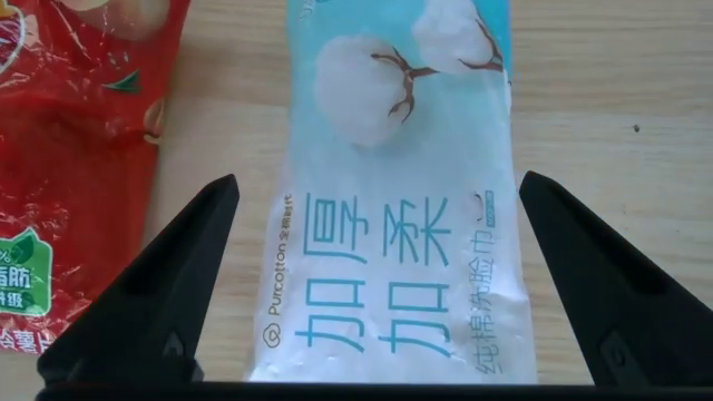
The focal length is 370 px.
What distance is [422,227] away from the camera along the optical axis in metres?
0.137

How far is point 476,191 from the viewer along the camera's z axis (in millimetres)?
142

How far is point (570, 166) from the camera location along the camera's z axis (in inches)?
8.13

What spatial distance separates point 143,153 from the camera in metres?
0.206

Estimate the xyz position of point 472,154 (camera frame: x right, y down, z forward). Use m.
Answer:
(0.047, -0.018, 0.147)

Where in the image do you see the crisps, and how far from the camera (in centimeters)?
(77,145), 16.9 centimeters

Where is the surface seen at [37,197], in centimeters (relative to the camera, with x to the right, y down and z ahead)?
(-13.4, -0.1, 15.3)

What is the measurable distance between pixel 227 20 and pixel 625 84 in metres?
0.252

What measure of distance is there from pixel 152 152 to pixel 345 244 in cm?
14.7

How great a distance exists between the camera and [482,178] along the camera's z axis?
0.144 m

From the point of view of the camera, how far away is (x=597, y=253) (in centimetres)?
8.5

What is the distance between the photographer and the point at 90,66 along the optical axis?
0.164 m

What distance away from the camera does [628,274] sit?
0.260ft

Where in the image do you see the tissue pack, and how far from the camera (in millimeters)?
(389, 291), 132 millimeters

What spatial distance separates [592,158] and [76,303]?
0.271 metres

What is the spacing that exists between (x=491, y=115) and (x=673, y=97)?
145 mm

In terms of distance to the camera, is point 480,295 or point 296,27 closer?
point 480,295

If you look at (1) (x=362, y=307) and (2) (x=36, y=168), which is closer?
(1) (x=362, y=307)

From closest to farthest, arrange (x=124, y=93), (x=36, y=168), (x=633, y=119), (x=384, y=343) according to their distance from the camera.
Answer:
(x=384, y=343) → (x=36, y=168) → (x=124, y=93) → (x=633, y=119)
